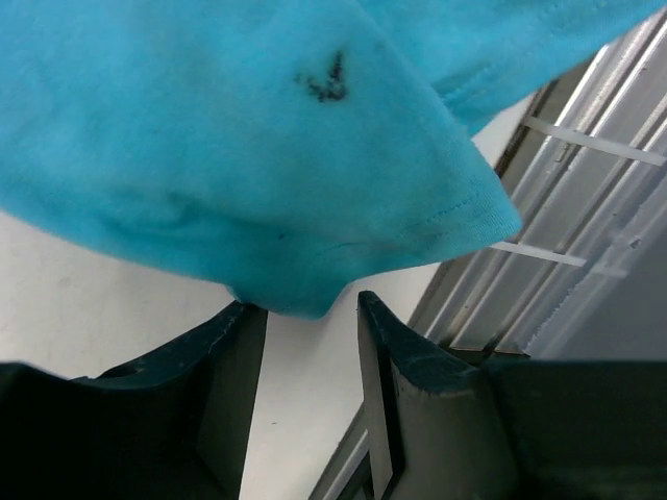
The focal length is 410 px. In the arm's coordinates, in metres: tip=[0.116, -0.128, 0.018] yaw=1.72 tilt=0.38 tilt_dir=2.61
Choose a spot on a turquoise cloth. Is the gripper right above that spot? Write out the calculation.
Turquoise cloth: at (274, 150)
Where the gripper would land: (309, 295)
Error right in the image ≈ -0.010 m
Error up in the image ≈ 0.057 m
Image right, in the arm's axes = (cos(yaw), sin(yaw)) = (cos(1.72), sin(1.72)) = (-0.149, 0.989)
Image up, in the arm's axes = (-sin(yaw), cos(yaw)) = (-0.989, -0.149)
Move = error right × image right + error up × image up = -0.010 × (-0.149, 0.989) + 0.057 × (-0.989, -0.149) = (-0.055, -0.018) m
Target = tip + move = (0.116, -0.128) + (-0.055, -0.018) = (0.061, -0.146) m
Length of the move = √((-0.055)² + (-0.018)²) = 0.058 m
Lined up (within 0.02 m)? 0.058 ≥ 0.02, so no
